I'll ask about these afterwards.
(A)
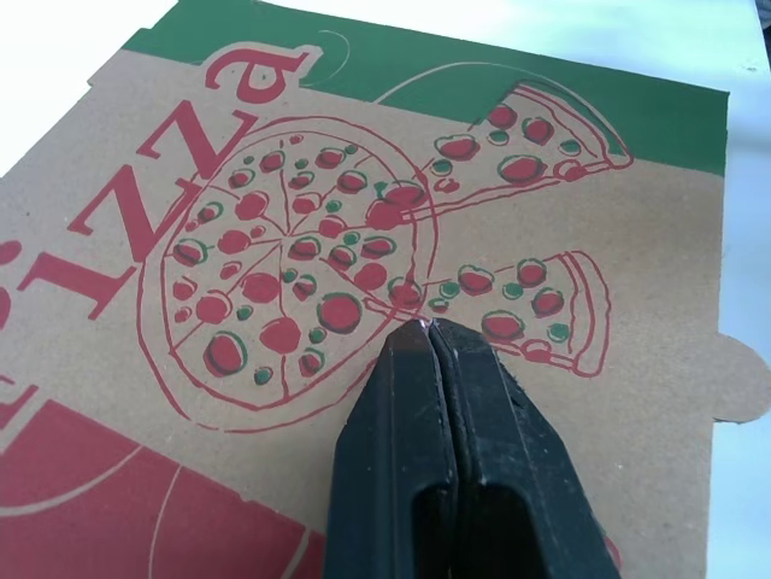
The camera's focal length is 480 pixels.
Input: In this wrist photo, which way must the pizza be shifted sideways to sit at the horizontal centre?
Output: left
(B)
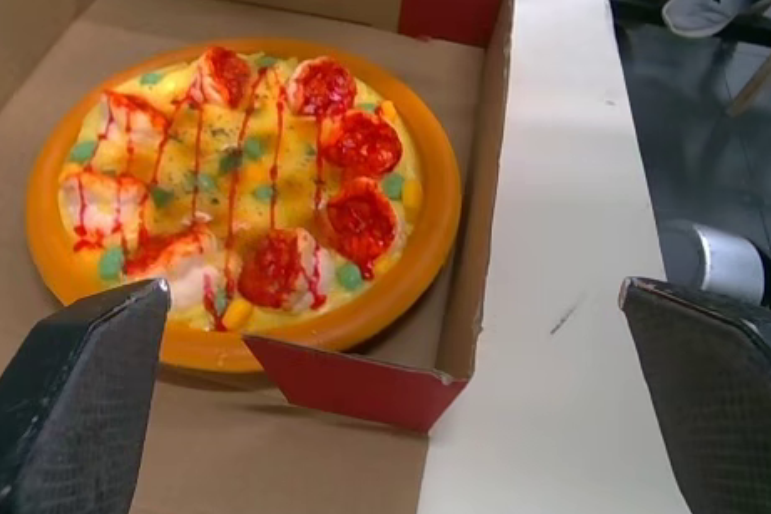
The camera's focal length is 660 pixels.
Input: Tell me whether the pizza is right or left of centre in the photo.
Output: left
